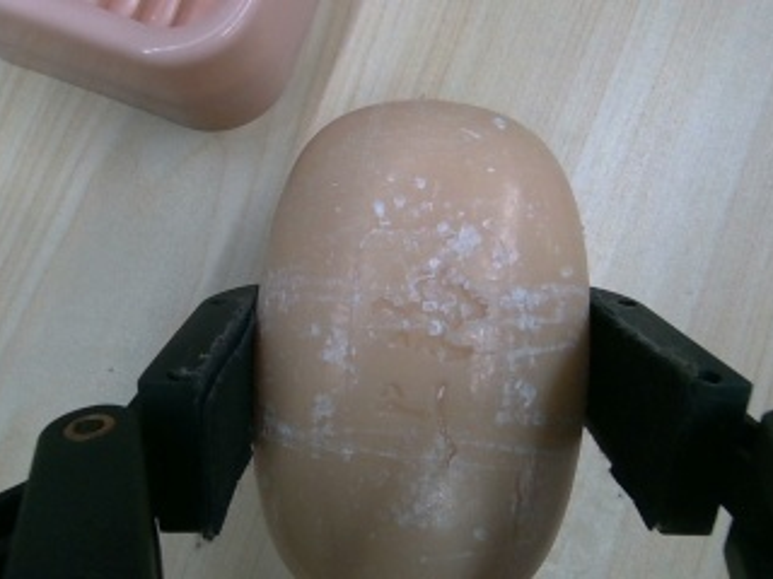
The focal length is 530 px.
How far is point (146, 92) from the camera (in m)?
0.120
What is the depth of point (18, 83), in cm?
13.3
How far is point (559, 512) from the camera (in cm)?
8.2
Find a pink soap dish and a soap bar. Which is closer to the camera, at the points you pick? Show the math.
Pink soap dish: at (189, 59), depth ≈ 10.4 cm
Soap bar: at (423, 295), depth ≈ 7.4 cm
Comparison: 7.4 < 10.4
Answer: soap bar
